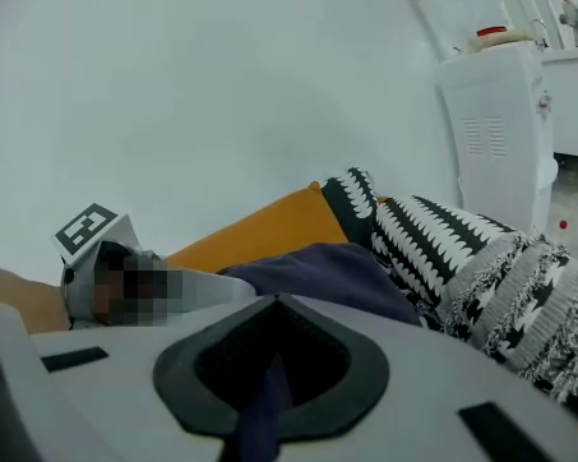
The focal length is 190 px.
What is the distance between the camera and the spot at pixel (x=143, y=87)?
33.3 centimeters.
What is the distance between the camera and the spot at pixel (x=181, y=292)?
12.7 centimeters.
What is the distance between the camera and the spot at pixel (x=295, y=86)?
40.9 centimeters.
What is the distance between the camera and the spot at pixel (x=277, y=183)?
50.0 centimeters.
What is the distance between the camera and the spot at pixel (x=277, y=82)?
39.8 centimeters.
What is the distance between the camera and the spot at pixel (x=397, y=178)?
55.9 centimeters.
